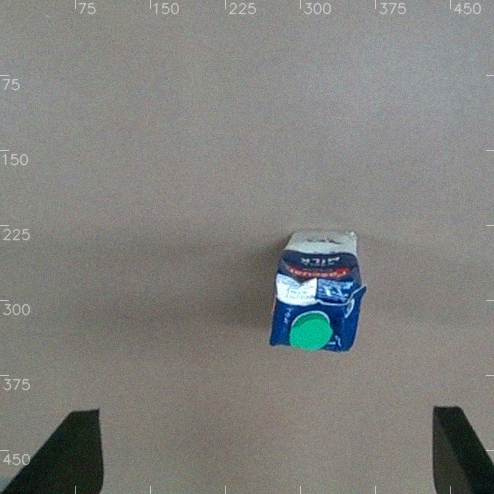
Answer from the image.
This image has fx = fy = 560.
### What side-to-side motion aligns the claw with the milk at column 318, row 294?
right: 25 mm

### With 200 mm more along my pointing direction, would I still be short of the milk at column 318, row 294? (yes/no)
yes

